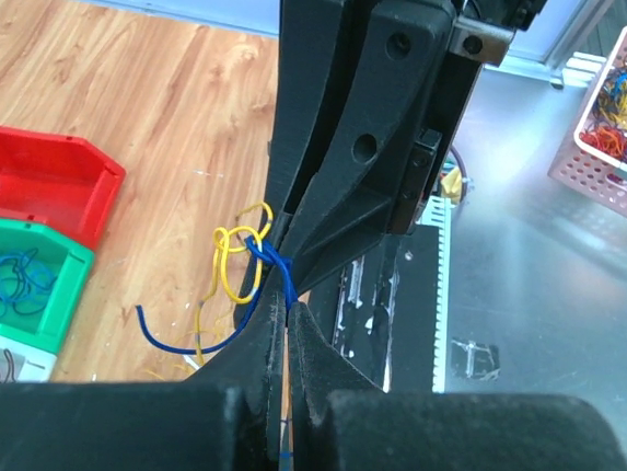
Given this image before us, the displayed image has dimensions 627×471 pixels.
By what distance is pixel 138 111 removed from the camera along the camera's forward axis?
67.6 cm

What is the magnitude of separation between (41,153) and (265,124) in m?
0.300

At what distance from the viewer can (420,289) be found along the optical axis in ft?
1.932

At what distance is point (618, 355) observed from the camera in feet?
1.905

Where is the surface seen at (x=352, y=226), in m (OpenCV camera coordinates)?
(0.015, -0.004, 0.188)

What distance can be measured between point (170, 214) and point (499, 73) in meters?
0.582

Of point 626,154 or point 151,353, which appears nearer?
point 151,353

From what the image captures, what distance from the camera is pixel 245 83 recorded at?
0.727 meters

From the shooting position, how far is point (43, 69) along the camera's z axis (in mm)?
694

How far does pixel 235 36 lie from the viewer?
77.5 cm

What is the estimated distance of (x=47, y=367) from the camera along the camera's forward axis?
18.11 inches

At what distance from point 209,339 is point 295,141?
0.409 meters

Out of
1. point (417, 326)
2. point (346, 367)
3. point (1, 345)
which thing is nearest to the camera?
point (346, 367)

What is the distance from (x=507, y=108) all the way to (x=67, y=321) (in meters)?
0.696

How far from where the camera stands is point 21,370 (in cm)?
45.6

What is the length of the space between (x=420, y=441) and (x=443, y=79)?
0.536ft

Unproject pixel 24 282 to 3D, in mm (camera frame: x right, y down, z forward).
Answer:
(-332, 53, 521)

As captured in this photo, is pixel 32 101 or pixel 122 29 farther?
pixel 122 29

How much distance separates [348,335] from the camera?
0.552 metres

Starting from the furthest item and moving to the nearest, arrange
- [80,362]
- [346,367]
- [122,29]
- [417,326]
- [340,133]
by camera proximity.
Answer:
[122,29]
[417,326]
[80,362]
[340,133]
[346,367]

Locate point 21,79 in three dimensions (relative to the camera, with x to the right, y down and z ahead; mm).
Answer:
(-434, -232, 679)

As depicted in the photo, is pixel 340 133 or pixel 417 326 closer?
pixel 340 133

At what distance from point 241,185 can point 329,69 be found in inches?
19.44
